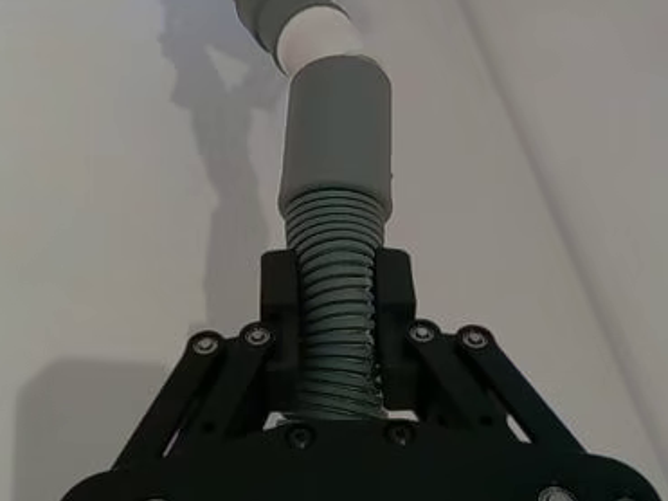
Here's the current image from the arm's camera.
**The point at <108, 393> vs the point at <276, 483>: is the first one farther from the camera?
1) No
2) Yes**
2

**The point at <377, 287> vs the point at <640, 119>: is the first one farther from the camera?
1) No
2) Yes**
1

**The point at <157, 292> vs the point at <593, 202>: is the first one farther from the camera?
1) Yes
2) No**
2

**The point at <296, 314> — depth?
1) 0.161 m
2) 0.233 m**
1

